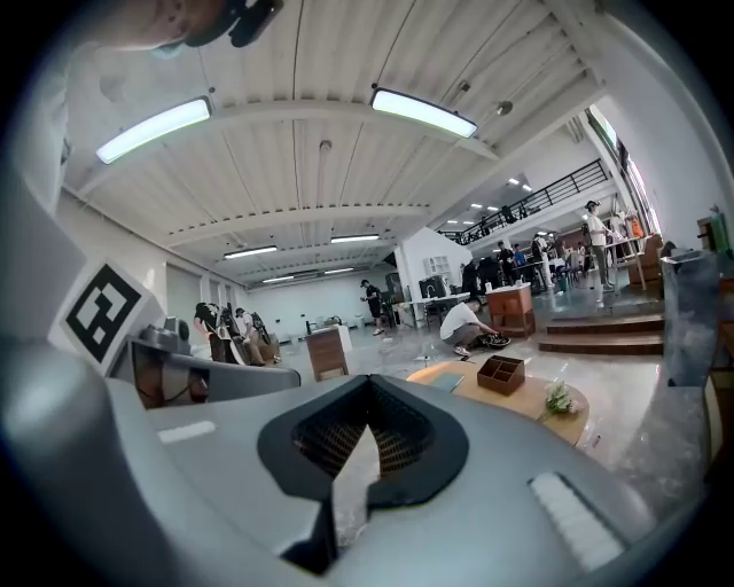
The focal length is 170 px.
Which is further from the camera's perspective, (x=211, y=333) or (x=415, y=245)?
(x=415, y=245)

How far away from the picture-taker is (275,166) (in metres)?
1.72

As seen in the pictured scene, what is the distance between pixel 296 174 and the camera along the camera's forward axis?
195.1 centimetres

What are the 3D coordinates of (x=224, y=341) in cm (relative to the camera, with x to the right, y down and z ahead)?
(-223.9, 77.5, 214.7)

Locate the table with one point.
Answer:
[522, 398]

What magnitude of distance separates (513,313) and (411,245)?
3.65 meters

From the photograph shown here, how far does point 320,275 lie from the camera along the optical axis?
201.55 inches

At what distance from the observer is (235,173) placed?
5.203ft

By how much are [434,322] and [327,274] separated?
3.36 meters

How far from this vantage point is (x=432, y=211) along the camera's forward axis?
3395mm

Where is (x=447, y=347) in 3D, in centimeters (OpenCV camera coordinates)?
(125.9, 91.7, 255.9)

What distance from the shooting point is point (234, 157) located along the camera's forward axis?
53.48 inches

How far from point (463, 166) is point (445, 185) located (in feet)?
1.72

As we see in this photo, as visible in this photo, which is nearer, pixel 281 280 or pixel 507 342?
pixel 507 342

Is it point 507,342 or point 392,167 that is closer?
point 507,342

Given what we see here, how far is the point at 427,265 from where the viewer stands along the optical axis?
525.5 centimetres

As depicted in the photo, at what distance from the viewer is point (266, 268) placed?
4.64m

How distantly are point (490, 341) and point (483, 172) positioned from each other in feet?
8.33
